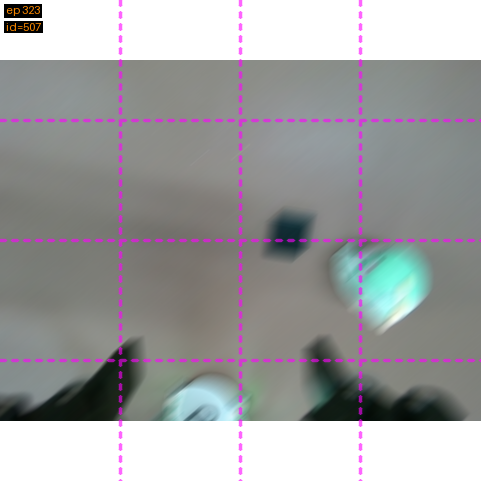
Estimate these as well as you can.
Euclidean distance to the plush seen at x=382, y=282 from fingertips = 14.7 in.
